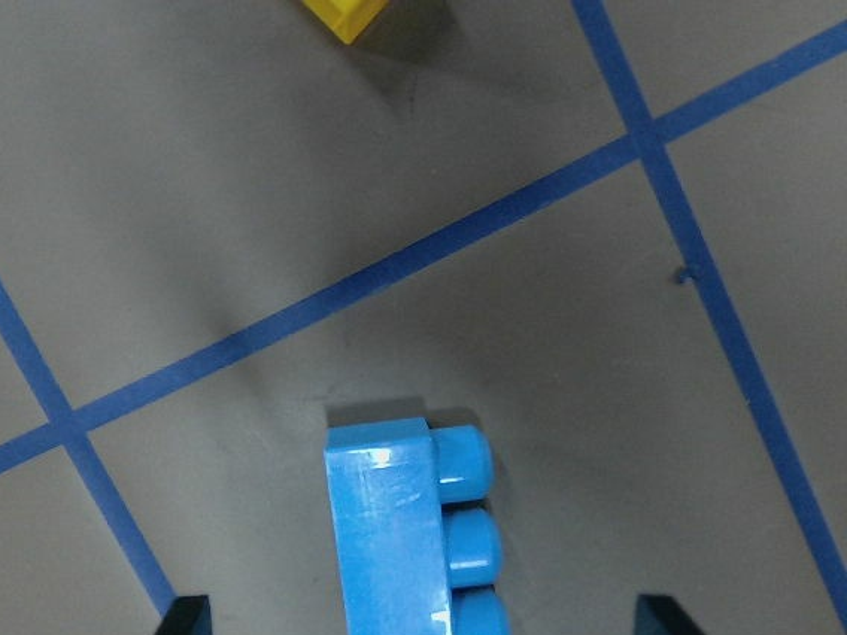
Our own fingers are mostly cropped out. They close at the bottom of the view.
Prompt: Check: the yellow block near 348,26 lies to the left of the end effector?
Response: yes

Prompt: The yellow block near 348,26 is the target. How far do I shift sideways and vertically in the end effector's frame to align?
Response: left: 21 mm, up: 158 mm

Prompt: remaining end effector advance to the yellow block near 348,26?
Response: about 82 mm

